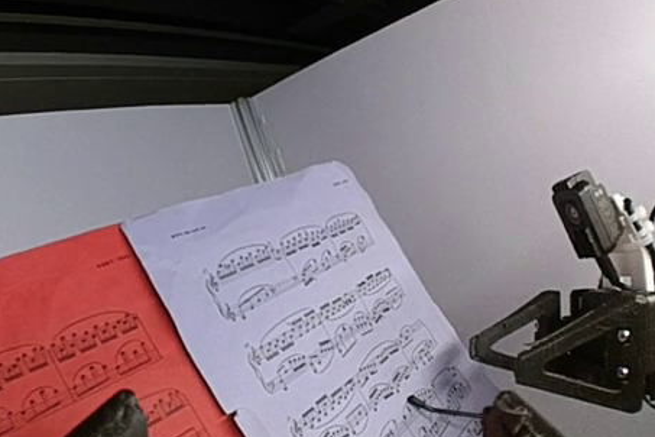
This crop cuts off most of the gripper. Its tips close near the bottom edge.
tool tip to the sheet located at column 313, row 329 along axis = 15.3 centimetres
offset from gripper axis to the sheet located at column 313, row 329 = left 0.1 centimetres / down 11.6 centimetres
